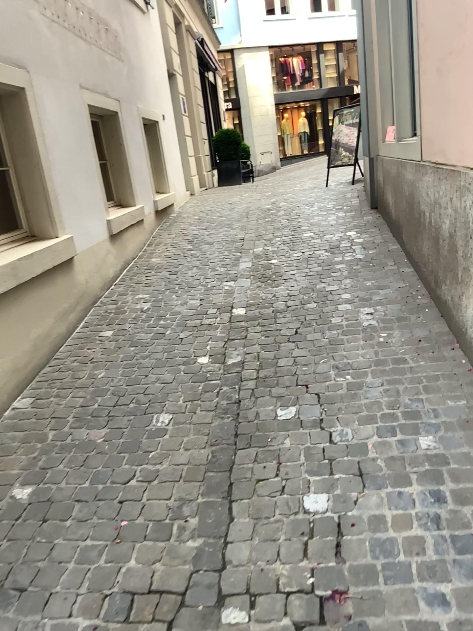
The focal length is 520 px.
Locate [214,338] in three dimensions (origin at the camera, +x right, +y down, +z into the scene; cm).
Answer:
(-14, 20, 356)

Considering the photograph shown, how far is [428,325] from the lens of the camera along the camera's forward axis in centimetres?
319

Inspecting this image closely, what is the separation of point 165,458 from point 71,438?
1.79 feet

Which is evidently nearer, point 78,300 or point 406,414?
point 406,414

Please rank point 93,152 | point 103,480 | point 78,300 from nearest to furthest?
point 103,480, point 78,300, point 93,152

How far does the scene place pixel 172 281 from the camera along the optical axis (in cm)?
482

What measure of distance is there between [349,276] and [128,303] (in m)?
1.85

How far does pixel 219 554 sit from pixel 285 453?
59 cm

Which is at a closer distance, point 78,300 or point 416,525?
point 416,525

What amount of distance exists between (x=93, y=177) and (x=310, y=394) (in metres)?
3.18

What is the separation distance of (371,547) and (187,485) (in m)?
0.80

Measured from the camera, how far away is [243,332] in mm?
3572

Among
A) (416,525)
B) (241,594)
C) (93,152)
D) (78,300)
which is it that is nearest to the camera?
(241,594)

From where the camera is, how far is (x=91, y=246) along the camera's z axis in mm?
4609

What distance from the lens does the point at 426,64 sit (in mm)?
2975

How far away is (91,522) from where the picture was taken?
6.75 feet

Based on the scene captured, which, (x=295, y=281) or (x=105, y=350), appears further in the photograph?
(x=295, y=281)

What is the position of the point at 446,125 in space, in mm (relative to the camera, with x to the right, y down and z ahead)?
(1212, -1052, 3008)

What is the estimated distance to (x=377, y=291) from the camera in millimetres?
3863

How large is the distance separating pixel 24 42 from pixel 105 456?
9.74 ft

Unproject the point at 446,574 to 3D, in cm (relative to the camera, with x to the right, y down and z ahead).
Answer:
(65, 82, 161)

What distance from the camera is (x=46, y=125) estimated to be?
387 centimetres

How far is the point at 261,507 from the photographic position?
2.02m
